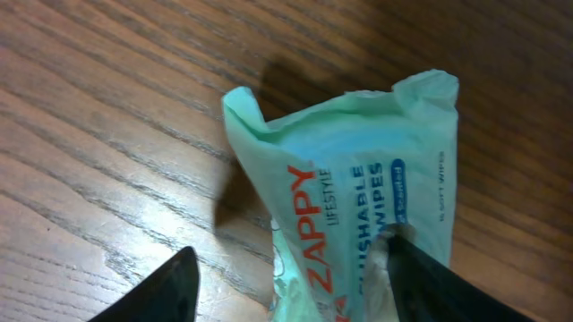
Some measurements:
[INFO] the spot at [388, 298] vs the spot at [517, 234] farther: The spot at [517, 234]
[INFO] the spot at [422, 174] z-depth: 9 cm
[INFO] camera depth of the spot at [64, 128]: 10 cm
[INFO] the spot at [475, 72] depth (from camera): 10 cm
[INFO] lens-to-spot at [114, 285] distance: 11 cm
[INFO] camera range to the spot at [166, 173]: 11 cm
